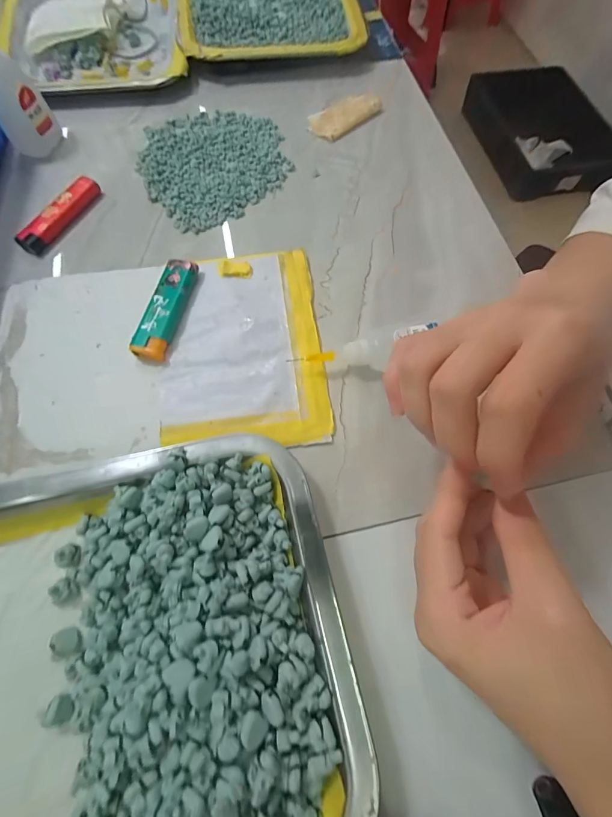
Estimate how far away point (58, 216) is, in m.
0.28
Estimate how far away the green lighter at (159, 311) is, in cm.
25.2
